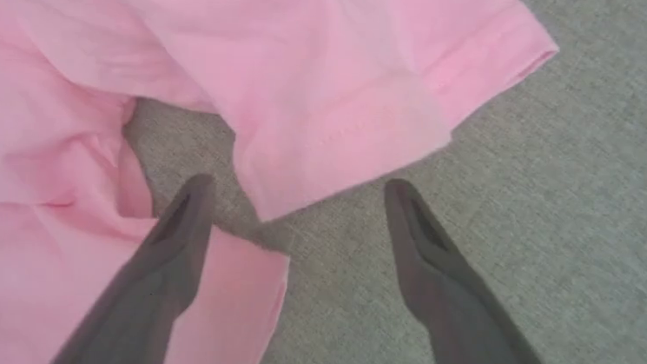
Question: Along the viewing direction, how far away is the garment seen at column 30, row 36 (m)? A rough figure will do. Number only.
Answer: 0.12

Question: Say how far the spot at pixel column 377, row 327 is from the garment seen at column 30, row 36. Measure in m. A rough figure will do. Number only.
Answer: 0.15

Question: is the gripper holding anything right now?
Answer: no, its fingers are open

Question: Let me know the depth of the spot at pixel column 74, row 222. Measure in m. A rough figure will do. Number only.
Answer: 0.13

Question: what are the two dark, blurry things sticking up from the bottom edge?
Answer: the gripper's fingers

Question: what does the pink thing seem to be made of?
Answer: soft fabric

